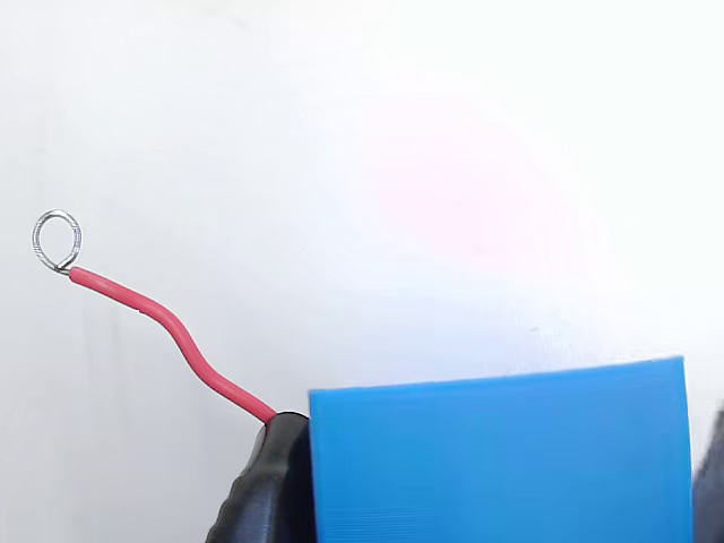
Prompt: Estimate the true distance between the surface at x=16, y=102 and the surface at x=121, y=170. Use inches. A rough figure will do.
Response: 2 in

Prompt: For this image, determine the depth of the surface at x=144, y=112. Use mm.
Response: 174 mm

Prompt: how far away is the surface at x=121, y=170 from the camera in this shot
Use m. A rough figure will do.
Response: 0.17 m

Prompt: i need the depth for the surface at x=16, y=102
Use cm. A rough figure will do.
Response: 18 cm

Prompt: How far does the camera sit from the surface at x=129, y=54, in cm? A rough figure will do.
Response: 18 cm

